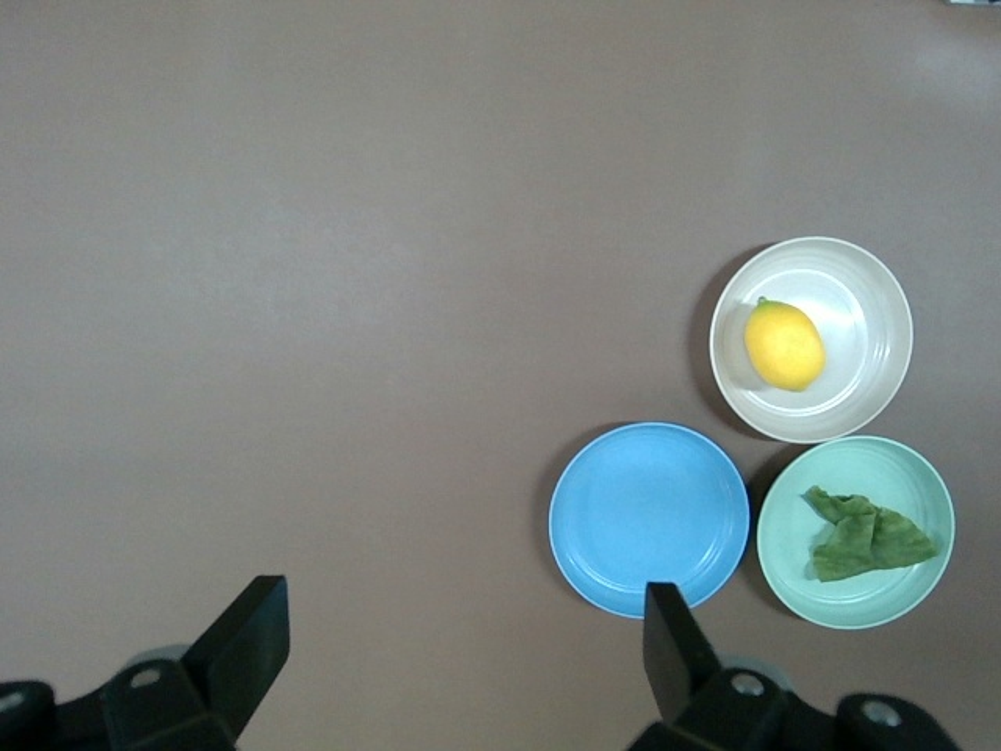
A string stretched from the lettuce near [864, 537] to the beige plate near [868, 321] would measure 21cm.
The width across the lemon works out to 8cm.
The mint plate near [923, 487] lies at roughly 59cm from the camera.
